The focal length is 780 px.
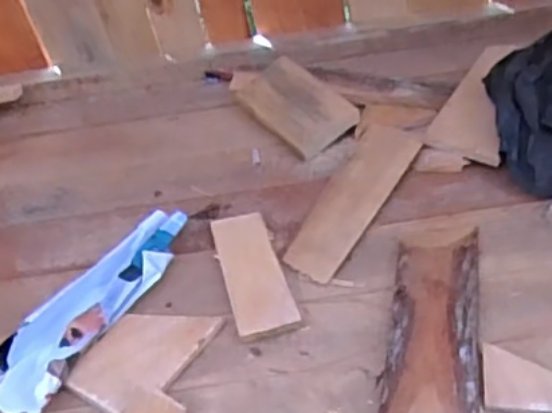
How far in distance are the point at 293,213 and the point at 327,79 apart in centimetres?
22.1

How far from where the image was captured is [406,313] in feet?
2.498

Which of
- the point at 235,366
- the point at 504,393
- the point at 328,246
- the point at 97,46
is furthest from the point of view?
the point at 97,46

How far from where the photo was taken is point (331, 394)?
28.50 inches

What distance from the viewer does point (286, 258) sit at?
84.5 cm

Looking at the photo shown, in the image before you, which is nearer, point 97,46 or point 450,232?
point 450,232

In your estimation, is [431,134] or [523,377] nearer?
[523,377]

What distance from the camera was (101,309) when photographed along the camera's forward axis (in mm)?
789

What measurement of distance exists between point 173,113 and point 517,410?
2.036ft

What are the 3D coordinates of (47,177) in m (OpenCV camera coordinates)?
(-0.296, -0.038, 1.024)

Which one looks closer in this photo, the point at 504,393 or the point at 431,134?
the point at 504,393

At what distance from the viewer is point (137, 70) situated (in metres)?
1.144

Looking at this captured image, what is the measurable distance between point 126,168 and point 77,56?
24.4cm

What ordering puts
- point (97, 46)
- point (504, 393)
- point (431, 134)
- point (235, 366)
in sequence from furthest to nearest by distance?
point (97, 46) > point (431, 134) > point (235, 366) > point (504, 393)

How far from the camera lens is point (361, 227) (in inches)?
33.98

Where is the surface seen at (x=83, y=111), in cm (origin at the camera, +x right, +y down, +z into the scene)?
(-27.0, -13.3, 110.7)

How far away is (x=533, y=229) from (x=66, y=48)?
28.18 inches

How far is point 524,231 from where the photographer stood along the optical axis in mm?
852

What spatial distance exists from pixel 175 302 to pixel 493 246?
0.347 m

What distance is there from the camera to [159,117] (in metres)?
1.080

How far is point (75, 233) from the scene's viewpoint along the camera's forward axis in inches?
36.73

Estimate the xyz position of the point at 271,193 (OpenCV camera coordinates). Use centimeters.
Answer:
(-0.5, -1.5, 94.5)

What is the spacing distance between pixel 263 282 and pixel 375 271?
11.9 centimetres
